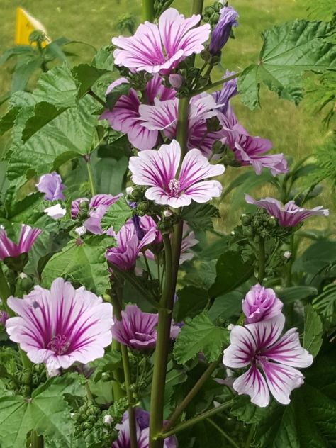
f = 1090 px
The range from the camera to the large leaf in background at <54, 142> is 65 centimetres.
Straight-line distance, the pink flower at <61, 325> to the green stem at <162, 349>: 8 centimetres.
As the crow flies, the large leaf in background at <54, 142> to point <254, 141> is 13 centimetres.
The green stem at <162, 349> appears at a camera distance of 68 centimetres.
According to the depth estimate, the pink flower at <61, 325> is 62 centimetres from the camera.
